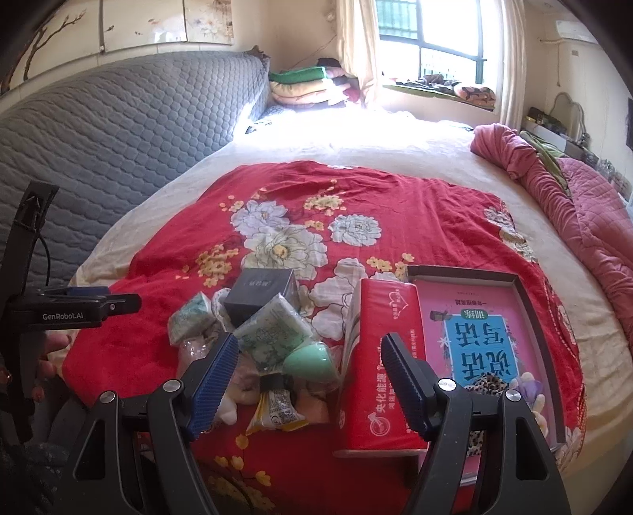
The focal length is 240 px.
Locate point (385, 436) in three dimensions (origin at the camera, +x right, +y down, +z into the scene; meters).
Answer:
(0.055, 0.122, 0.145)

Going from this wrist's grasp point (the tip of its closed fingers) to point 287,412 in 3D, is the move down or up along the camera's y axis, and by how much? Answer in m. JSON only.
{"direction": "down", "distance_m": 0.102}

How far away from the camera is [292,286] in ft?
1.036

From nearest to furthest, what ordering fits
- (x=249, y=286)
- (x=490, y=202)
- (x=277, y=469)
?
(x=277, y=469) < (x=249, y=286) < (x=490, y=202)

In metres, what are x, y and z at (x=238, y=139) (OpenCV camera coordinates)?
(-0.369, -0.664, 1.068)

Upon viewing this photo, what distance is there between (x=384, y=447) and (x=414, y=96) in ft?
9.802

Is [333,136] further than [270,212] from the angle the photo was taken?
Yes

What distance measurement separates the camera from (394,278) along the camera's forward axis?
1.205 ft

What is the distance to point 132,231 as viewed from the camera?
0.513 m

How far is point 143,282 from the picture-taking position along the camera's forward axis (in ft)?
1.310

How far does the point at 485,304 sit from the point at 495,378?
0.139 m

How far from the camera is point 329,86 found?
4.804 ft

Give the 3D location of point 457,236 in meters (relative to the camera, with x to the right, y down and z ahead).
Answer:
(0.295, -0.070, 0.428)

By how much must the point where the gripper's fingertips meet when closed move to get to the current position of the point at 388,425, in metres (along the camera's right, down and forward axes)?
(0.057, 0.080, 0.023)

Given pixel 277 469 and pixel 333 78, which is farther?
pixel 333 78

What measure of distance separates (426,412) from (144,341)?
1.258 ft

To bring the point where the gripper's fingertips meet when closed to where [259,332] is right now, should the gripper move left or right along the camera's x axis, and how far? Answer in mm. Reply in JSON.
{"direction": "left", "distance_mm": 56}

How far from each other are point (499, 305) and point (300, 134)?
104.5 centimetres

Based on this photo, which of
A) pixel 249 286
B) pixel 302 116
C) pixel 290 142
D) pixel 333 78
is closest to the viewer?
pixel 249 286

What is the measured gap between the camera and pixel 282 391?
0.225 meters

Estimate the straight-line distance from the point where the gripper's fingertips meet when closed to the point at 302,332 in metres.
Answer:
0.122

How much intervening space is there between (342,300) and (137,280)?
39.2 cm

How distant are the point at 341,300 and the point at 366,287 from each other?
0.093m

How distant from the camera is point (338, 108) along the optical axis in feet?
5.001

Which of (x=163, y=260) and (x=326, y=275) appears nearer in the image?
(x=326, y=275)

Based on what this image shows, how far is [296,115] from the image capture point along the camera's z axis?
1373 millimetres

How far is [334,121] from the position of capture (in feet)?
3.970
